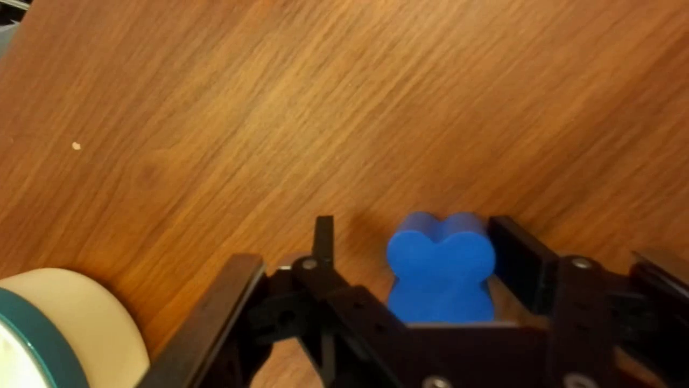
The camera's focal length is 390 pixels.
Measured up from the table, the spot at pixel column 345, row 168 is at 0 cm.
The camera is 19 cm above the table.
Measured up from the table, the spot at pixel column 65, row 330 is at 5 cm.
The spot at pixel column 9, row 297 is 5 cm above the table.
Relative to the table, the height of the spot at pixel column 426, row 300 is 5 cm.
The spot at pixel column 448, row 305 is 4 cm above the table.
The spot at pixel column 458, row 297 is 4 cm above the table.
